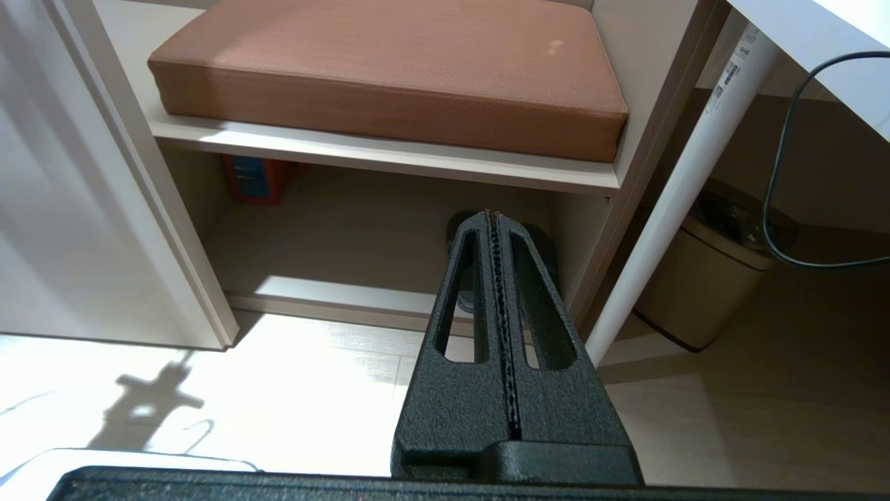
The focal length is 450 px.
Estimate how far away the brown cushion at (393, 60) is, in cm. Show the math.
Real size ≈ 67.3 cm
Edge pixels: (172, 36), (617, 85)
Size in the image = √((617 - 172)² + (85 - 36)²) = 448 px
Distance = focal length × real size / size in the image = 450 × 67.3 / 448 = 67.6 cm
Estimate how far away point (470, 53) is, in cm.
70.4
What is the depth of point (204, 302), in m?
0.792
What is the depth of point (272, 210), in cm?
108.6
